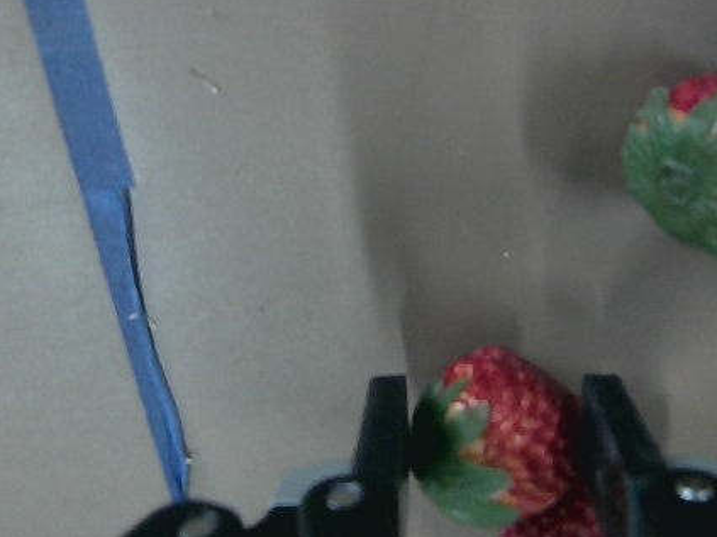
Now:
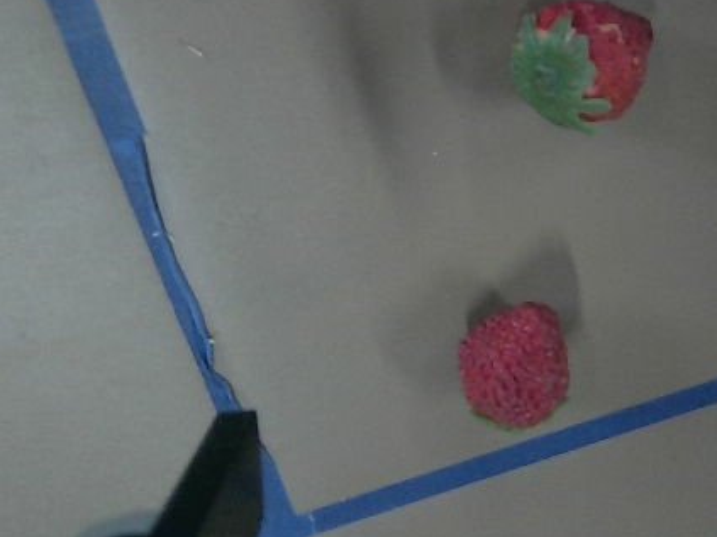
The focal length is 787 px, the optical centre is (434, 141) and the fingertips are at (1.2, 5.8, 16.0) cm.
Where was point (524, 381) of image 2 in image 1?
out of view
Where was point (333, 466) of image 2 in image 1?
out of view
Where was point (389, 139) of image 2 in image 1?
[447, 227]
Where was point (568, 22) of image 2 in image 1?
out of view
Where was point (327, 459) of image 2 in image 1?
out of view
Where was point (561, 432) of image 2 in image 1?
out of view
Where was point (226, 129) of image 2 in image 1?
[237, 192]
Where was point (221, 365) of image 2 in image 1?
[198, 491]
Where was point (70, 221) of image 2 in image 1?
[25, 286]
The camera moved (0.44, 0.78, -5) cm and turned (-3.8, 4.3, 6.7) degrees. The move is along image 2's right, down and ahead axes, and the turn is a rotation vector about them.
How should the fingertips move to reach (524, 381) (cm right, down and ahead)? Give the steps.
Match in image 1: out of view, so can't triangulate
Estimated depth ≈ 20.5 cm
Right of the camera = (x − centre x) × depth ÷ focal length = (524 − 434) × 20.5 ÷ 787 = 2.3 cm
Down from the camera = (y − centre y) × depth ÷ focal length = (381 − 141) × 20.5 ÷ 787 = 6.3 cm
Offset = (right, down, depth) − fingertips = (2.3, 6.3, 20.5) − (1.2, 5.8, 16.0) = (1.1, 0.5, 4.5) cm
Would the fingertips close on that exact spot? no
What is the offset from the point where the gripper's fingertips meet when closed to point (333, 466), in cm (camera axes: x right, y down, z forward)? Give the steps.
Match in image 1: out of view, so can't triangulate
Estimated depth ≈ 24.0 cm
Right of the camera = (x − centre x) × depth ÷ focal length = (333 − 434) × 24.0 ÷ 787 = -3.1 cm
Down from the camera = (y − centre y) × depth ÷ focal length = (466 − 141) × 24.0 ÷ 787 = 9.9 cm
Offset = (right, down, depth) − fingertips = (-3.1, 9.9, 24.0) − (1.2, 5.8, 16.0) = (-4.3, 4.1, 8.0) cm
Would the fingertips close on that exact spot? no
